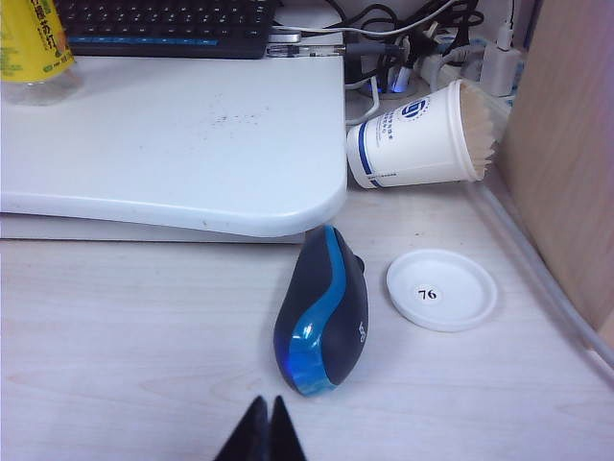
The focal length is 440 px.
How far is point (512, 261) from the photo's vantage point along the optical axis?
30.6 cm

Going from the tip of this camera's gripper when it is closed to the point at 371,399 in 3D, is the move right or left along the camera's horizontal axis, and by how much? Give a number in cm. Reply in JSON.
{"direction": "right", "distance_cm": 4.0}

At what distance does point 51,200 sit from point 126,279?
69 millimetres

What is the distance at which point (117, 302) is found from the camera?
0.934ft

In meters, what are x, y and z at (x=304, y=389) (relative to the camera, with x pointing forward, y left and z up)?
(0.211, 0.004, -0.077)

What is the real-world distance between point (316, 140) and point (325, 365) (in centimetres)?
17.4

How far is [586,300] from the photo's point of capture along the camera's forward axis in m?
0.254

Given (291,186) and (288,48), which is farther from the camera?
(288,48)

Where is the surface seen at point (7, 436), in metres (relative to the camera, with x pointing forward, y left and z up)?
(0.220, 0.155, -0.105)

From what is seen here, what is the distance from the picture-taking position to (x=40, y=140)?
1.095 feet

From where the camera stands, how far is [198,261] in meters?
0.311

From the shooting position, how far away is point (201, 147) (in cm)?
31.9

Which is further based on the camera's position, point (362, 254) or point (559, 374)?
point (362, 254)

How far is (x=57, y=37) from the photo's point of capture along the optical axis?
36.4cm

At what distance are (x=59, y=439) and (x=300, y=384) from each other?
12.5cm

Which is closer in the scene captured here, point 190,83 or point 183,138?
point 183,138

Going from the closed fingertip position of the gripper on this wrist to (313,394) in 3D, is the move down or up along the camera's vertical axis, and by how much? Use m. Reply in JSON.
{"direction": "down", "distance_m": 0.045}

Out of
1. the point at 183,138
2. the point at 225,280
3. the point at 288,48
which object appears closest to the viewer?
the point at 225,280

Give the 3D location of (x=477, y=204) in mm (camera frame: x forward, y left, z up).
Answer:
(357, -134, 20)

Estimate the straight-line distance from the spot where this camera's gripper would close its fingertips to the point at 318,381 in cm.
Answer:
11.9

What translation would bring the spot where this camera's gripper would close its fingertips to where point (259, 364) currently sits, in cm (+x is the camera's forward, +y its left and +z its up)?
(15.2, 2.1, -3.9)

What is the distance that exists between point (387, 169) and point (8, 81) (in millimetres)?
321

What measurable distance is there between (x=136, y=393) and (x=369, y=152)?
224 millimetres

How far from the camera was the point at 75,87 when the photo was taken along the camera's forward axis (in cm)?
39.9

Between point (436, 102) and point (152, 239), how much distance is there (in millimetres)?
225

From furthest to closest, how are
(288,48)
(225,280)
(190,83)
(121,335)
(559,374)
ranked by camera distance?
(288,48) > (190,83) > (225,280) > (121,335) > (559,374)

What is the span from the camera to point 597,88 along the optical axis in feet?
0.812
